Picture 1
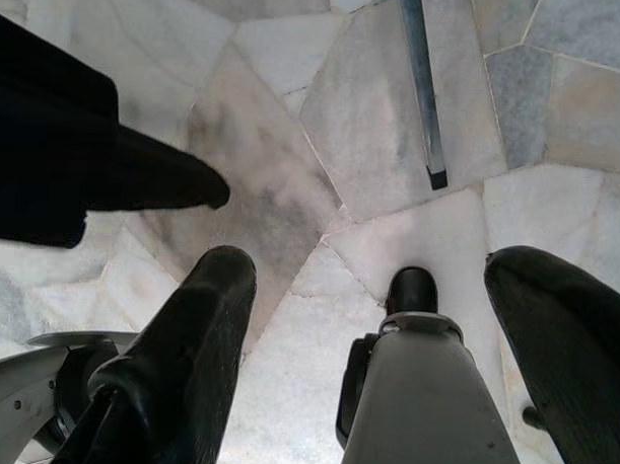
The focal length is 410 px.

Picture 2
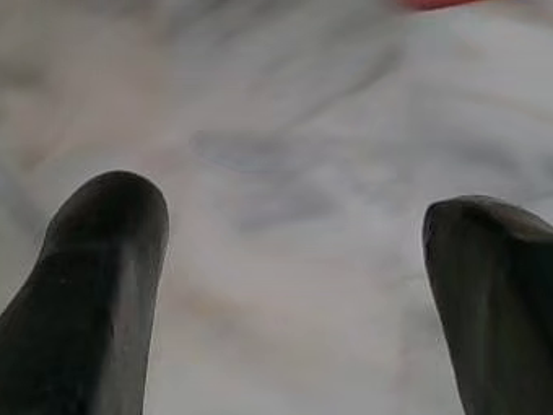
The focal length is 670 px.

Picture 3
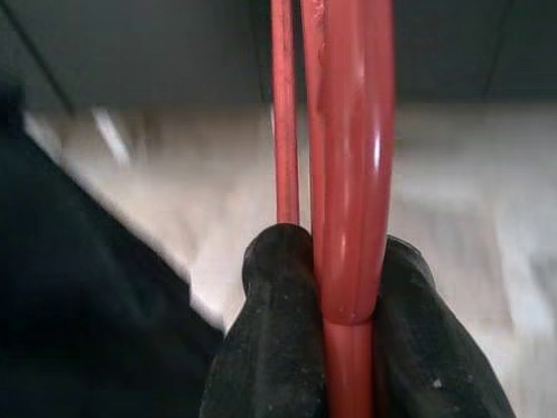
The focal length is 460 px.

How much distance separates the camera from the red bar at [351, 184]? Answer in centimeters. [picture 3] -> Approximately 5.9 cm.
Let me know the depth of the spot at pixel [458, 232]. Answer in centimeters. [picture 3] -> Estimated at 86.0 cm.
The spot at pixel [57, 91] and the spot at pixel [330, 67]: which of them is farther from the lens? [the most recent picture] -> The spot at pixel [57, 91], I'd say.
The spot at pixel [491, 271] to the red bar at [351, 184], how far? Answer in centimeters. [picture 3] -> I'd say 84.7 cm.
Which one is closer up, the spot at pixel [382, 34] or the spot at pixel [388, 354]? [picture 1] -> The spot at pixel [388, 354] is the nearer one.
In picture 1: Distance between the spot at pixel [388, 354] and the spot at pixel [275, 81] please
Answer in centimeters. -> About 53.2 cm apart.
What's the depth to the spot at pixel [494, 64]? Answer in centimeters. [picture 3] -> Maybe 69.8 cm.
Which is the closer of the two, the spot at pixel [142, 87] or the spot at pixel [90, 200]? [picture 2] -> The spot at pixel [90, 200] is the nearer one.
